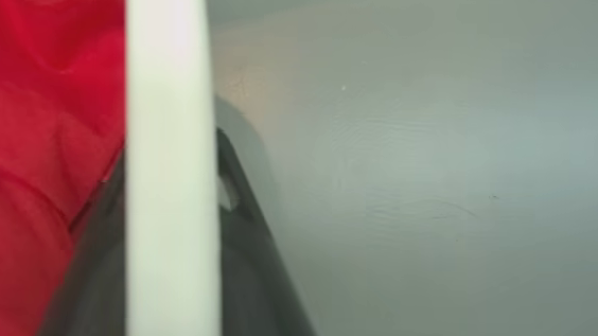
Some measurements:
Prompt: Please tell me the depth of the spot at (287, 123) as seen from the camera. In centimetres, please. Roughly is fine. Write numbers in words.
Response: Twenty-two centimetres.

Prompt: Quick one: depth of the spot at (57, 123)? In centimetres, please. Roughly is fine. Write numbers in words.
Response: Fifteen centimetres.

Prompt: Guess how far the spot at (275, 122) is from the lens. In centimetres, please. Roughly is fine. Write numbers in words.
Response: Twenty-two centimetres.

Prompt: Would you say the spot at (444, 73) sits under 38 centimetres away from the camera? Return a boolean.
Response: True

Prompt: What's the camera depth reading for the spot at (288, 4)? In centimetres, please. Roughly is fine. Write numbers in words.
Response: Twenty-three centimetres.

